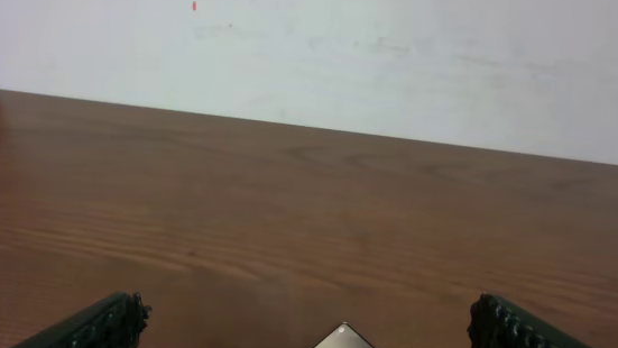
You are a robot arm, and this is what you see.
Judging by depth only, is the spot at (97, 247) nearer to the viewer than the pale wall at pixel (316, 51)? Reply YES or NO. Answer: YES
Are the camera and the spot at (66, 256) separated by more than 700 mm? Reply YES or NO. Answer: NO
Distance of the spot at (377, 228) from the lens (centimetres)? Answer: About 39.8 cm
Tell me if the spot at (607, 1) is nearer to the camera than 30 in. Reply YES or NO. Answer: YES
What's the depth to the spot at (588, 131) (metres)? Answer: About 0.609 m
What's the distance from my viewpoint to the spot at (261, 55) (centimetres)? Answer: About 56.3 cm
